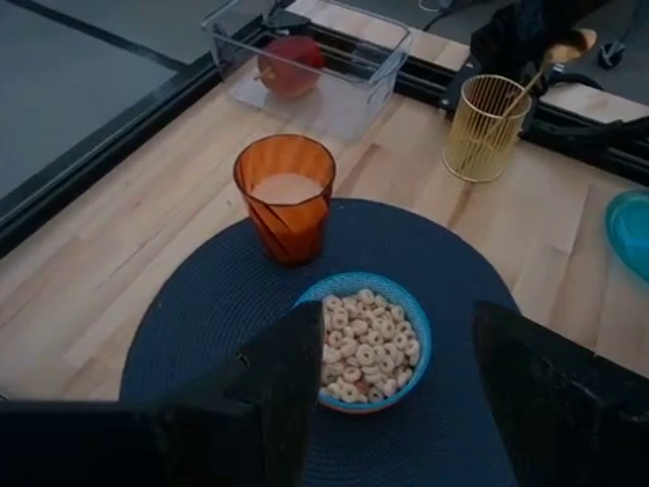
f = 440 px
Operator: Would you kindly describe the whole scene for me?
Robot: A blue bowl of ring-shaped cereal and an orange cup sit on a dark blue placemat on a light wooden table. Behind them are a clear bin holding a red, rounded fruit and a gold wire-style holder with a gold spoon in it, while part of a teal dish shows at the right edge. Dark gripper fingers reach in from the bottom of the view.
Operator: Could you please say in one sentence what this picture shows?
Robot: The picture shows a robot gripper's view of a wooden table set with a bowl of cereal and an orange cup on a dark placemat, with a clear bin and a gold utensil holder behind them.
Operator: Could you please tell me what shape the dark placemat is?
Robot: It is round.
Operator: distance camera the gold spoon located at (555, 54)
Robot: 18.9 in.
